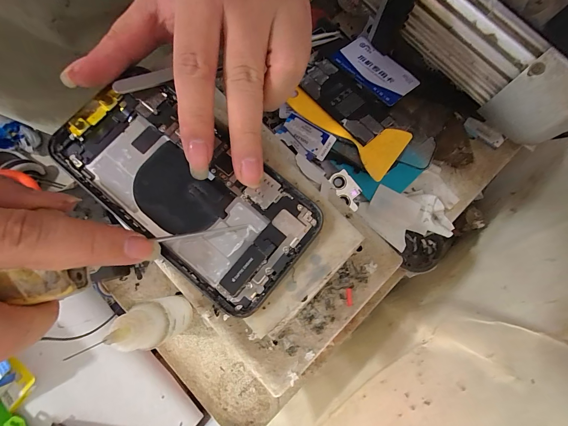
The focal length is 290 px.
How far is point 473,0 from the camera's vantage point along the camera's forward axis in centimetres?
22.0

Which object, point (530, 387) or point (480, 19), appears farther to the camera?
point (480, 19)

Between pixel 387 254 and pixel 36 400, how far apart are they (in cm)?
81.0

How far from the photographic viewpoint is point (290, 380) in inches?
7.65

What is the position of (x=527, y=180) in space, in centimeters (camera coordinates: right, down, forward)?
(32.4, -4.4, 38.1)

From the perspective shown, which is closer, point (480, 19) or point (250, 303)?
point (250, 303)

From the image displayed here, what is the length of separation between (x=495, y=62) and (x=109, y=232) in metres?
0.299

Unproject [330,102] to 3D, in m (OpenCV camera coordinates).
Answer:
(0.047, -0.111, 0.288)

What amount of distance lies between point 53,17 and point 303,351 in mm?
314

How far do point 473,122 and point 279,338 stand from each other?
0.307 m

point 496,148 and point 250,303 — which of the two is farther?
point 496,148

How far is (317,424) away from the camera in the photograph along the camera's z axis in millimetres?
313

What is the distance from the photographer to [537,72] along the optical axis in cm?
20.9

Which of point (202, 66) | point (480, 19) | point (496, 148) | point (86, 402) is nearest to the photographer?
point (202, 66)

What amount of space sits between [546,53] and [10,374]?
934 millimetres

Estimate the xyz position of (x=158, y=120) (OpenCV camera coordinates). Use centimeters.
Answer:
(-7.5, -5.5, 17.1)

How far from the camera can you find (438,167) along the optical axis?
1.015ft

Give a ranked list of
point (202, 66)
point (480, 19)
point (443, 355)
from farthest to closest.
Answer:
point (443, 355) → point (480, 19) → point (202, 66)

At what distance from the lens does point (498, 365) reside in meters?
0.200

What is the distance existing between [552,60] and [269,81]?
0.208 m

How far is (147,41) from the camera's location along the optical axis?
6.66 inches

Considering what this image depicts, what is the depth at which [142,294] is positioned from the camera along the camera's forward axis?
27.8 centimetres

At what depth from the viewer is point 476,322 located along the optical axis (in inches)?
9.65
